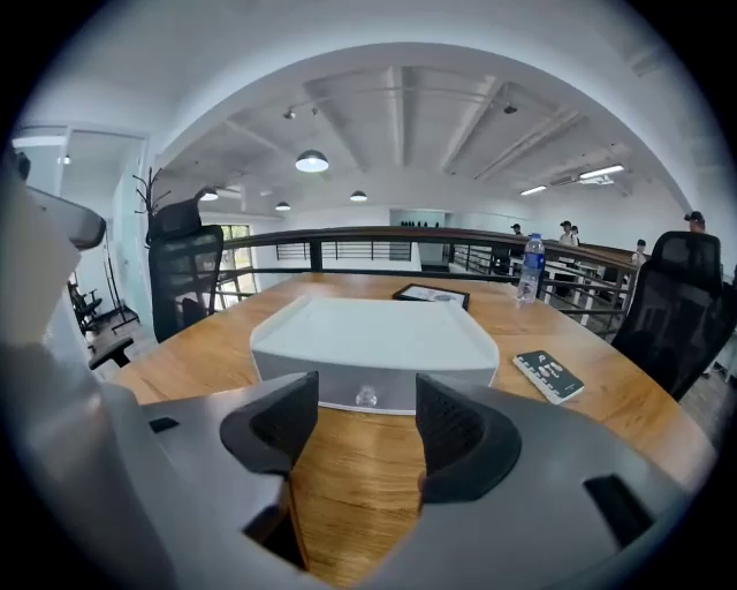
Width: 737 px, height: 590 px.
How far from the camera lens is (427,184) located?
479.3 cm

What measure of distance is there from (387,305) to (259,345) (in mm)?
171

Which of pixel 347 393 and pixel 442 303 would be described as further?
pixel 442 303

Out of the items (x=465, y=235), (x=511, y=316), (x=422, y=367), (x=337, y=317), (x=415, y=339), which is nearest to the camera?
(x=422, y=367)

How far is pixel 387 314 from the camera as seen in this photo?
228 millimetres

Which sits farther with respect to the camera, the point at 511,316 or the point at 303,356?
the point at 511,316

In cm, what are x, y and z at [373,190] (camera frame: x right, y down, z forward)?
(17.2, -333.0, 525.1)

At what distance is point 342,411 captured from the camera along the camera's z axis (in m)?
0.164

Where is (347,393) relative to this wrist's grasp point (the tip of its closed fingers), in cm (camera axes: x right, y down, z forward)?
(-1.3, 4.5, 4.6)

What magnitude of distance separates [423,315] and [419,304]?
35 mm

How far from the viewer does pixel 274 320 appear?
19.0cm

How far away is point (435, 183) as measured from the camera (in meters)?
4.723

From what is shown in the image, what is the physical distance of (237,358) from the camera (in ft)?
0.740

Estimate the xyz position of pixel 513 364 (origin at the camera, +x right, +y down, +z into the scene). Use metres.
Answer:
(0.224, 0.113, 0.212)

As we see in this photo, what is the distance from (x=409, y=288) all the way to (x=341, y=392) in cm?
44.9

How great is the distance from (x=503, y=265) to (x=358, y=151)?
15.571 feet

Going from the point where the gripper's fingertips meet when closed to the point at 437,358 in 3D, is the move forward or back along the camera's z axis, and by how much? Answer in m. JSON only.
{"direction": "forward", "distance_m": 0.037}

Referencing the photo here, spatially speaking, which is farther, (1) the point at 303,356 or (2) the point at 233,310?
(2) the point at 233,310

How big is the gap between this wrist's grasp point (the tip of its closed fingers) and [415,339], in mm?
87

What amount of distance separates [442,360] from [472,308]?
35.7 centimetres

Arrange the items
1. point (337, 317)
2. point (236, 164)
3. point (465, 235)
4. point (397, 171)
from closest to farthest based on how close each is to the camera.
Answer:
1. point (337, 317)
2. point (465, 235)
3. point (236, 164)
4. point (397, 171)

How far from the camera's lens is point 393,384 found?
0.143m

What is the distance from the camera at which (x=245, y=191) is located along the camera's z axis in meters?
3.954

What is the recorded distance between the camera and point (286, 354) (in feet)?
0.495

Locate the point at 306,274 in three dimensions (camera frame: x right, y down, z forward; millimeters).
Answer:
(-290, -80, 789)

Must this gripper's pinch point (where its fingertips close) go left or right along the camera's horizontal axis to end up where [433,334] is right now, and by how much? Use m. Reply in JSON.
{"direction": "right", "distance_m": 0.077}

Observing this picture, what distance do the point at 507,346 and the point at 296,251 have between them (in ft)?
24.107
